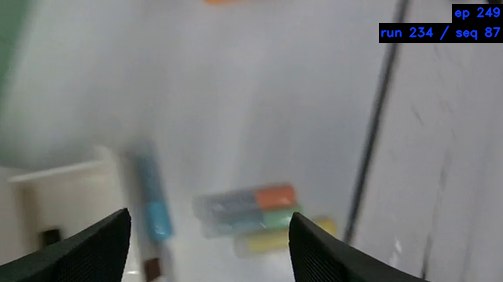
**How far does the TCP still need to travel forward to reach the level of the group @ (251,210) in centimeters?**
14.1 centimeters in the pointing direction.

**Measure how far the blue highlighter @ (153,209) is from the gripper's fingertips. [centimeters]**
approx 24.1 centimeters

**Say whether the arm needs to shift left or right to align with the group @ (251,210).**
Hmm, right.

